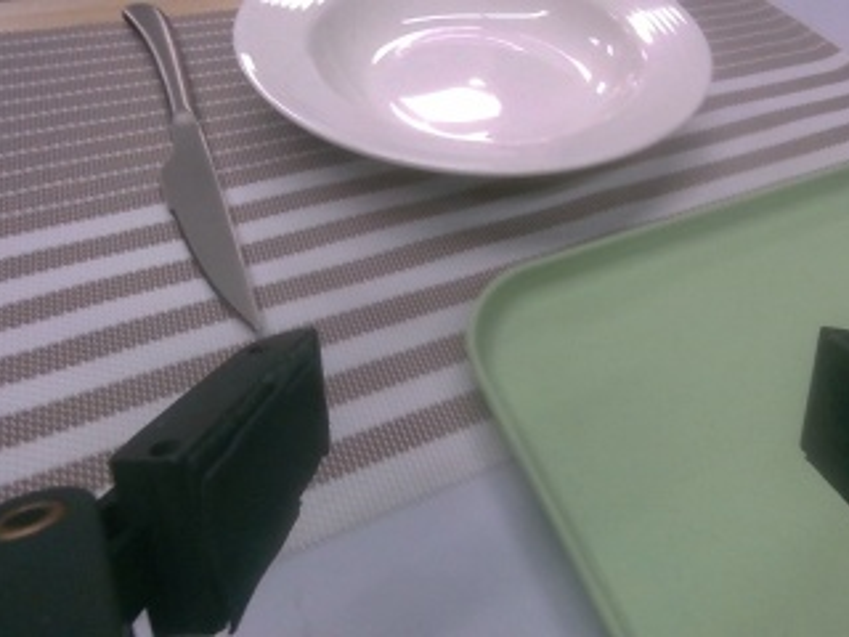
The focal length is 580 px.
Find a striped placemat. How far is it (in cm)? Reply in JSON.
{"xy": [88, 322], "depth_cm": 18.6}
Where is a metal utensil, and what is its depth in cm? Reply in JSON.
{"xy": [192, 189], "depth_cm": 22.4}
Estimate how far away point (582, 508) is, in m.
0.163
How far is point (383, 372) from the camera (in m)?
0.185
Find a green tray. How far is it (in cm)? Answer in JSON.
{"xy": [640, 338], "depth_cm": 20.0}
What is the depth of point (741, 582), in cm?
15.5
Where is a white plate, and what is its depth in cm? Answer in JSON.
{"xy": [473, 86], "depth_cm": 27.8}
